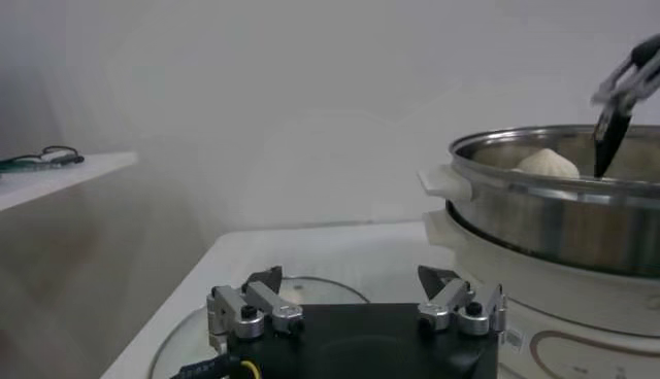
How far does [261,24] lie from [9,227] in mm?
759

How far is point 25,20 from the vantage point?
64.4 cm

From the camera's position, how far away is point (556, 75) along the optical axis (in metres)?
0.65

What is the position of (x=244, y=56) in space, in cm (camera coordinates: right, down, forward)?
(-17.1, -26.5, 65.4)

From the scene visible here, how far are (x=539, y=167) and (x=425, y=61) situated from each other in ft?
1.05

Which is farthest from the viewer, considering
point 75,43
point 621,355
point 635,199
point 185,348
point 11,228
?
point 11,228

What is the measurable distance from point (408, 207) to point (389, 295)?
0.927ft

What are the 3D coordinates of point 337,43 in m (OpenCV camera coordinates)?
(0.008, -0.283, 0.641)

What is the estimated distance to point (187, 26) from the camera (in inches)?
25.13

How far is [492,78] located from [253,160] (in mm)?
508

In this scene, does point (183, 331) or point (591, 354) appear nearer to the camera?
point (591, 354)

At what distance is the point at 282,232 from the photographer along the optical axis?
74.8cm

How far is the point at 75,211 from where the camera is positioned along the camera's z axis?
30.50 inches

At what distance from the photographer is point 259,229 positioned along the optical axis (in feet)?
2.54

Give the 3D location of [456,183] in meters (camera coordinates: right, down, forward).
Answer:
(0.126, -0.009, 0.348)

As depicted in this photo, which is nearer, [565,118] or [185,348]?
[185,348]

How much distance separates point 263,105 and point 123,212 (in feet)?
1.37

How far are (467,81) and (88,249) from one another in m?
0.93

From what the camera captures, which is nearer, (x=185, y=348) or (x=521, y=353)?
(x=521, y=353)

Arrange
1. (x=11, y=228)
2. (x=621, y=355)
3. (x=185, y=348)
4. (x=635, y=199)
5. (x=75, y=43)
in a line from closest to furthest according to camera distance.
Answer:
(x=635, y=199) < (x=621, y=355) < (x=185, y=348) < (x=75, y=43) < (x=11, y=228)

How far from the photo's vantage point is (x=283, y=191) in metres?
0.74

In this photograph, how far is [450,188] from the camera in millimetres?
348

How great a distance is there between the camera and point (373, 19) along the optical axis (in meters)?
0.62
